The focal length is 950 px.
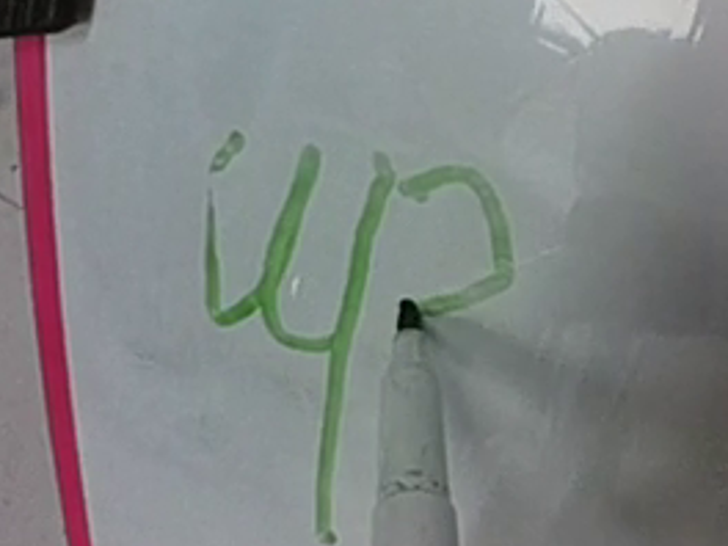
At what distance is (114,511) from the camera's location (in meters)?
0.184

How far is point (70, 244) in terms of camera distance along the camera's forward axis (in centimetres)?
15.6

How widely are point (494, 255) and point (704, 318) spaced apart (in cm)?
2.9

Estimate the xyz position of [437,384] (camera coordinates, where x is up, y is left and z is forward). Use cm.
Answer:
(-1.5, -1.0, 12.8)

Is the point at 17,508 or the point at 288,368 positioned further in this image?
the point at 17,508

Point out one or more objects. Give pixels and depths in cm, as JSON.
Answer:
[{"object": "white marker", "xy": [417, 541], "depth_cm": 10.3}]

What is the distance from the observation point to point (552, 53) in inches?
4.38

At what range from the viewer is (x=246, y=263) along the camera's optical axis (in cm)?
14.3

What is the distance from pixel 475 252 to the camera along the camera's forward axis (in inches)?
5.02

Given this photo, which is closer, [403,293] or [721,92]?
[721,92]

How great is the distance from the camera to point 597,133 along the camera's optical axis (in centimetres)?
11.4

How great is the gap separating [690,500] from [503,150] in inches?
2.34

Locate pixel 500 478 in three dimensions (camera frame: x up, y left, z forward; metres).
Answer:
(-0.032, -0.021, 0.143)

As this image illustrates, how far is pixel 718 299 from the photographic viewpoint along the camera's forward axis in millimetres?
117

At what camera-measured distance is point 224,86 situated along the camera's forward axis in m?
0.131

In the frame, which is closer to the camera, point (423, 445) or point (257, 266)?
point (423, 445)

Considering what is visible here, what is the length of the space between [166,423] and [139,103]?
59 millimetres
